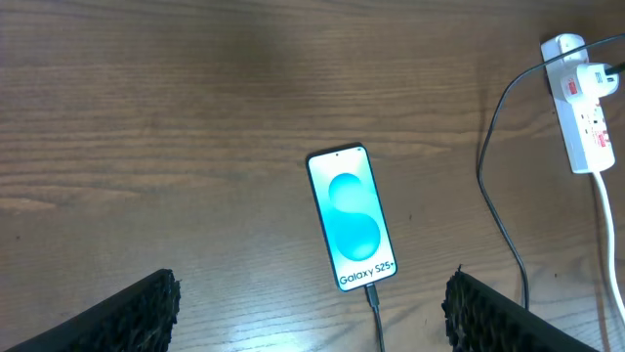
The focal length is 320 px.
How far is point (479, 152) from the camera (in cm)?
43.4
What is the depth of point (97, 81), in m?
0.327
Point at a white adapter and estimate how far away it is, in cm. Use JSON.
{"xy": [580, 82], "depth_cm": 42.3}
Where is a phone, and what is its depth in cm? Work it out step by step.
Location: (358, 244)
Edge pixels: (333, 147), (368, 282)
Apparent span = sqrt((368 - 333)^2 + (282 - 147)^2) = 139 px
Real span ≈ 16.2 cm
Depth = focal length * real span / apparent span = 320 * 16.2 / 139 = 37.3 cm
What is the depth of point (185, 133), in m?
0.342
